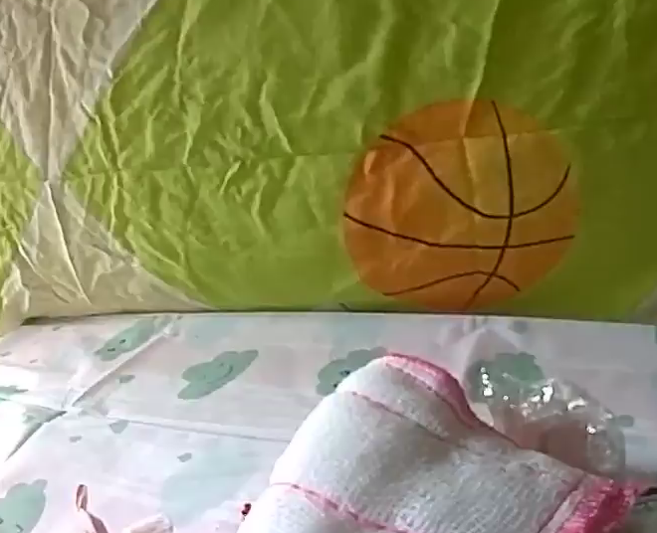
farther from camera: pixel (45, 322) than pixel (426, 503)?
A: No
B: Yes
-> B
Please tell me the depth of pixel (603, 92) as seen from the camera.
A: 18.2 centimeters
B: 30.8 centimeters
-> B
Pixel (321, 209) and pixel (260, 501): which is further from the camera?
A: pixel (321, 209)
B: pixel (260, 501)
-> A
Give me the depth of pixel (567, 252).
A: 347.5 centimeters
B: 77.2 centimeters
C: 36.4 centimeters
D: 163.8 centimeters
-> C
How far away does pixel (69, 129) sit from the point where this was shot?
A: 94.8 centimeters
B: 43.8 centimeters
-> B
